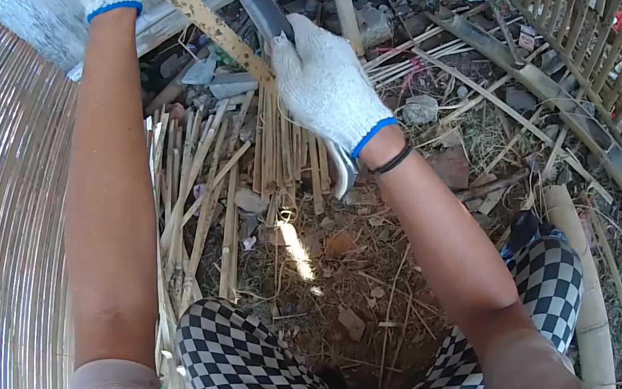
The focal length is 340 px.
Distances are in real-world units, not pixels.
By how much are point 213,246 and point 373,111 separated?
2.583 feet

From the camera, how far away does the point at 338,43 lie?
0.278m

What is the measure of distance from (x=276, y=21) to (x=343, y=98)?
111mm

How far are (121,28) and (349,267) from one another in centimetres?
72.0

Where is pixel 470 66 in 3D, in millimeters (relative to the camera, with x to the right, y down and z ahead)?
(569, -443, 1018)

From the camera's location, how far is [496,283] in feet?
0.974

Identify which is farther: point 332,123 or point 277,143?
point 277,143

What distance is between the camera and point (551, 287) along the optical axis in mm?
322

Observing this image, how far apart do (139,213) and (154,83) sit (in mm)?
1599

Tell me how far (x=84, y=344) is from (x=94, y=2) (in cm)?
28.6

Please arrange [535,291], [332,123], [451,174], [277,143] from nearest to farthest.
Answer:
1. [332,123]
2. [535,291]
3. [451,174]
4. [277,143]

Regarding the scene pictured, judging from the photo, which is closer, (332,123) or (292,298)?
(332,123)

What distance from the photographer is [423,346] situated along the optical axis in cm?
67.7

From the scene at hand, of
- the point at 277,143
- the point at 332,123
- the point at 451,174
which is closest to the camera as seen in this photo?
the point at 332,123

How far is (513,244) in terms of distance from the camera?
1.959ft

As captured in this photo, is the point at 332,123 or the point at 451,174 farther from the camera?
the point at 451,174

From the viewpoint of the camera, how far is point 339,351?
724mm

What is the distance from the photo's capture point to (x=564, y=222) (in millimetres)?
625

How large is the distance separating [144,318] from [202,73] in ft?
4.428

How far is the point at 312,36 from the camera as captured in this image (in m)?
0.276

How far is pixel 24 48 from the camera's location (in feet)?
1.947

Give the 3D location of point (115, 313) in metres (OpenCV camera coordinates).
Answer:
(-0.152, 0.094, 0.220)

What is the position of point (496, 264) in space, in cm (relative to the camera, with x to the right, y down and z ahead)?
(19.2, 6.6, 30.0)
